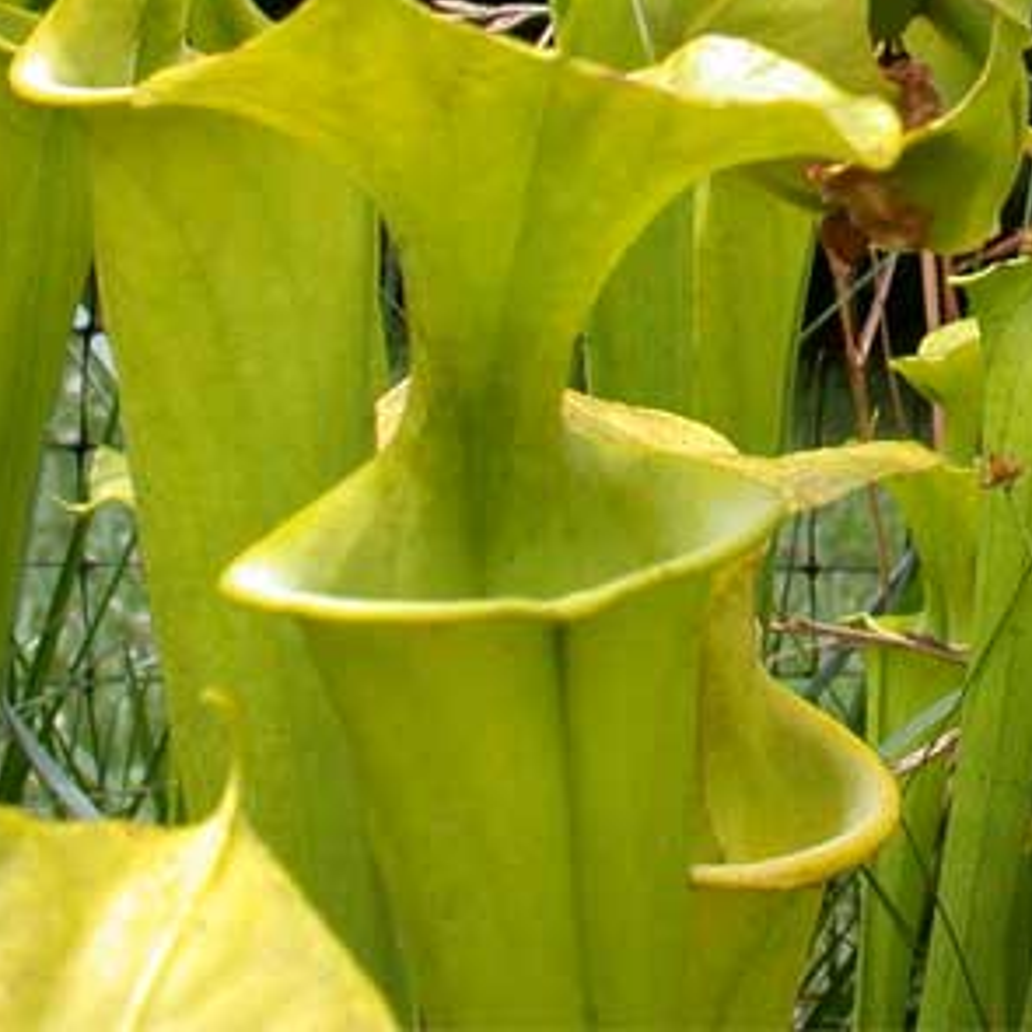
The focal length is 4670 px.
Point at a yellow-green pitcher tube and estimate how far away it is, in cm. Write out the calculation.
Pixel: (512, 495)
Opposite edges: (502, 43), (543, 1019)
Span in the image = √((543 − 502)² + (1019 − 43)²) = 977 px
Physical span ≈ 14.4 cm
Distance = focal length × physical span / span in the image = 4670 × 14.4 / 977 = 68.8 cm
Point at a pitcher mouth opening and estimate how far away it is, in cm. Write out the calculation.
Pixel: (509, 568)
Opposite edges: (222, 582), (781, 505)
Span in the image = √((781 − 222)² + (582 − 505)²) = 564 px
Physical span ≈ 8.4 cm
Distance = focal length × physical span / span in the image = 4670 × 8.4 / 564 = 69.6 cm
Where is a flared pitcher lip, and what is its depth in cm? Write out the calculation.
Pixel: (502, 606)
Opposite edges: (222, 592), (788, 509)
Span in the image = √((788 − 222)² + (592 − 509)²) = 572 px
Physical span ≈ 8.3 cm
Distance = focal length × physical span / span in the image = 4670 × 8.3 / 572 = 67.8 cm
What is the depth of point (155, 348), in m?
0.756
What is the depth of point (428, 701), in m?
0.683
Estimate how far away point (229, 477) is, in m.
0.759
